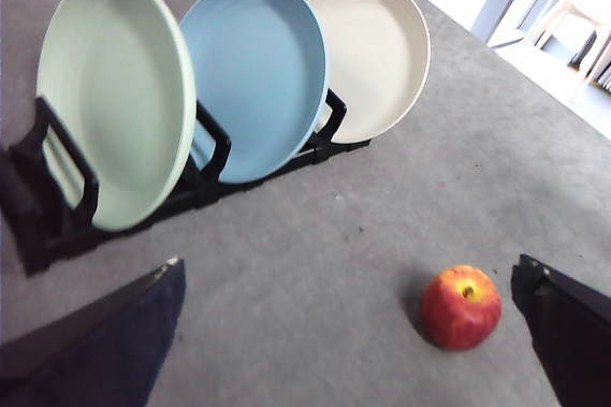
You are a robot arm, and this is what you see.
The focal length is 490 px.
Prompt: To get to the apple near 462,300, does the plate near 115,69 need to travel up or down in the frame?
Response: Down.

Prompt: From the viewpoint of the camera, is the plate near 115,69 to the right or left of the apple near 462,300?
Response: Left.

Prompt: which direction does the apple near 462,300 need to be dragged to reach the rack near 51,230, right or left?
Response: Left.

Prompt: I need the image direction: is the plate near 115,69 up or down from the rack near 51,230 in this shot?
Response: Up.

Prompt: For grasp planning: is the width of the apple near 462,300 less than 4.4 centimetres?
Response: Nope.

